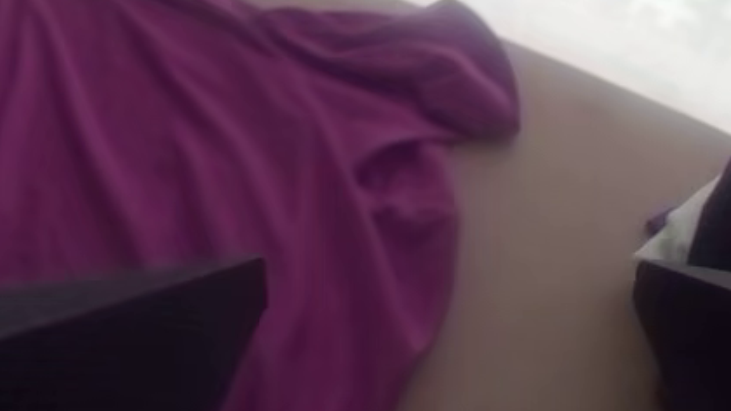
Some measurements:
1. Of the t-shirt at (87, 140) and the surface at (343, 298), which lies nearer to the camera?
the surface at (343, 298)
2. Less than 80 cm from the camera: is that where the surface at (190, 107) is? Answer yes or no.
yes
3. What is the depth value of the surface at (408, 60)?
40.5 cm
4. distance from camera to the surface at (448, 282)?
32.5 cm
